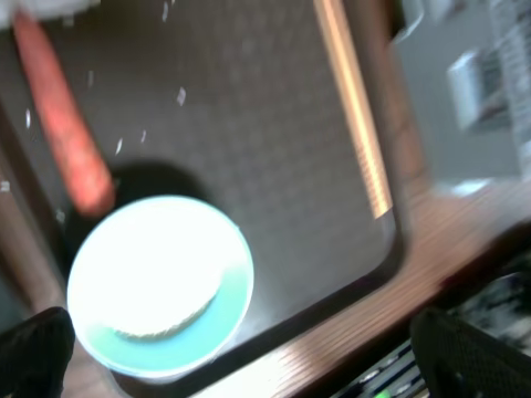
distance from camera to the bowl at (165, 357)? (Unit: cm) 25.5 cm
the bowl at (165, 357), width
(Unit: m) 0.121 m
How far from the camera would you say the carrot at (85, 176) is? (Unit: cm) 23.0 cm
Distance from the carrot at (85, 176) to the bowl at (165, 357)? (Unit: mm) 138 mm
